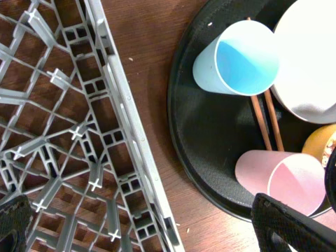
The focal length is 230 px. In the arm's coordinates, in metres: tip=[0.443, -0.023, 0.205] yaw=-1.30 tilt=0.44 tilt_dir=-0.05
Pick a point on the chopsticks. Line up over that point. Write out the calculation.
Chopsticks: at (261, 122)
Going straight down, the gripper lands at: (119, 145)
Error right in the image: about 0.208 m
Error up in the image: about 0.031 m
Image right, in the arm's axes = (cos(yaw), sin(yaw)) = (cos(-1.30), sin(-1.30)) = (0.267, -0.964)
Image up, in the arm's axes = (-sin(yaw), cos(yaw)) = (0.964, 0.267)
Move = error right * image right + error up * image up = 0.208 * (0.267, -0.964) + 0.031 * (0.964, 0.267) = (0.085, -0.192) m
New position = tip + move = (0.443, -0.023) + (0.085, -0.192) = (0.528, -0.215) m
Distance to move = sqrt(0.085^2 + (-0.192)^2) = 0.210 m
Lined up before moving (within 0.02 m)? 0.210 >= 0.02, so no
